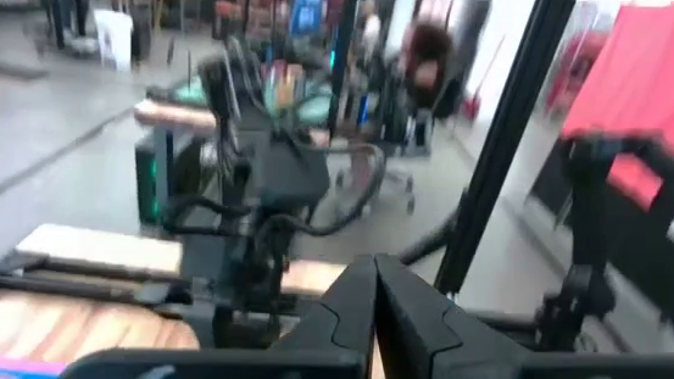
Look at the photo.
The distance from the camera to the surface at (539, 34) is 1.5 feet.
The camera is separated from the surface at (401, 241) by 8.4 feet.
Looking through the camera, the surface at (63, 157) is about 9.4 feet away.
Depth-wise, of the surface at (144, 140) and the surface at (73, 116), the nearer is the surface at (144, 140).
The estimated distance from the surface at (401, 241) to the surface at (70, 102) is 11.4 feet.
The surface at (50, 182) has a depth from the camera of 8.3 feet.
